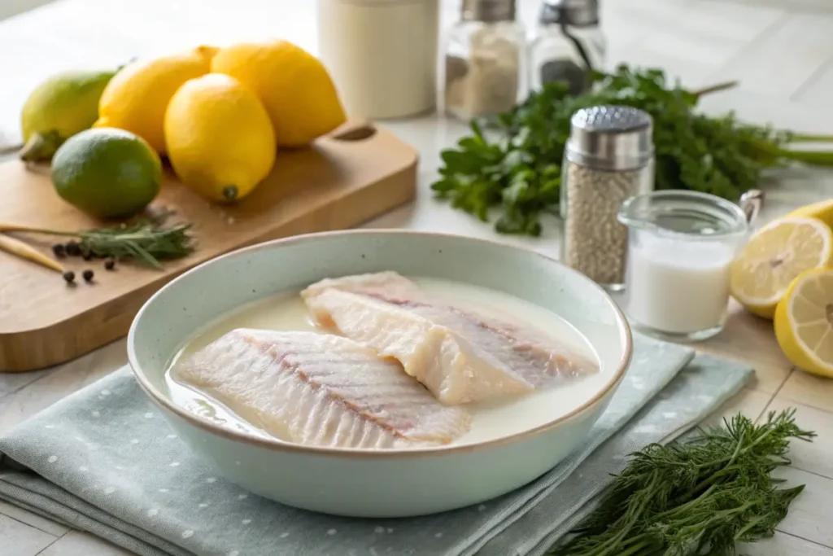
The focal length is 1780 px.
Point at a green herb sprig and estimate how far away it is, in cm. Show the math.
Position in the image: (132, 240)
Endpoints: (5, 229), (194, 242)
Size in the image = √((194 − 5)² + (242 − 229)²) = 189 px
Actual size ≈ 10.3 cm
Depth = focal length × actual size / size in the image = 1780 × 10.3 / 189 = 97.0 cm
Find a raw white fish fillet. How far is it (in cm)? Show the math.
Position in the image: (443, 339)
Endpoints: (303, 291), (590, 372)
Size in the image = √((590 − 303)² + (372 − 291)²) = 298 px
Actual size ≈ 13.8 cm
Depth = focal length × actual size / size in the image = 1780 × 13.8 / 298 = 82.4 cm
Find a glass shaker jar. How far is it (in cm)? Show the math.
Position in the image: (602, 187)
Endpoints: (590, 278), (616, 106)
Size in the image = √((616 − 590)² + (278 − 106)²) = 174 px
Actual size ≈ 9.5 cm
Depth = focal length × actual size / size in the image = 1780 × 9.5 / 174 = 97.2 cm
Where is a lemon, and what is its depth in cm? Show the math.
Position in the image: (285, 88)
Endpoints: (233, 44), (335, 128)
Size in the image = √((335 − 233)² + (128 − 44)²) = 132 px
Actual size ≈ 7.9 cm
Depth = focal length × actual size / size in the image = 1780 × 7.9 / 132 = 106.5 cm
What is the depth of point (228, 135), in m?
1.01
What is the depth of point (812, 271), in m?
0.90
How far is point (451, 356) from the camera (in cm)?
79.4
